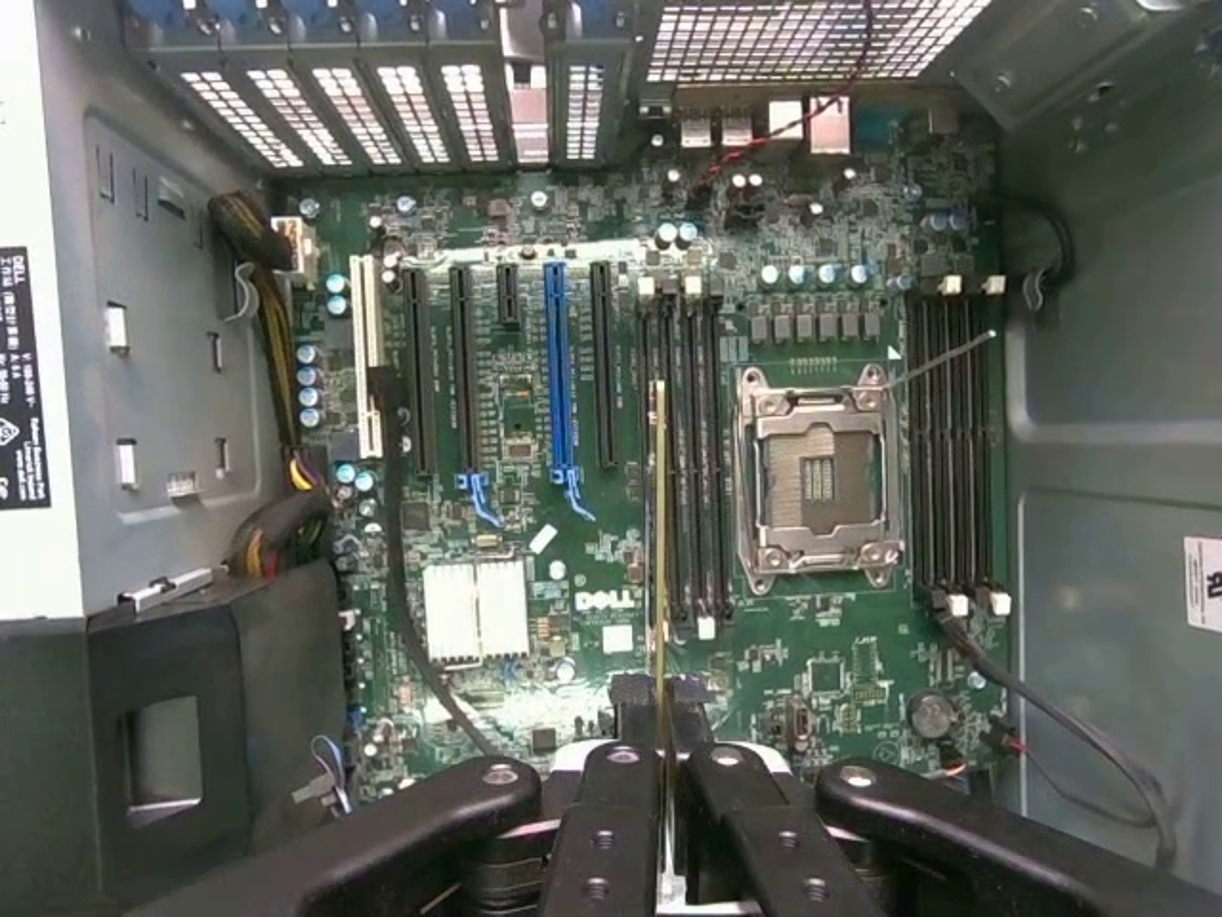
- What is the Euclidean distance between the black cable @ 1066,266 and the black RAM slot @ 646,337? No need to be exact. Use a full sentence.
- From the black cable @ 1066,266 to the black RAM slot @ 646,337 it is 7 in.
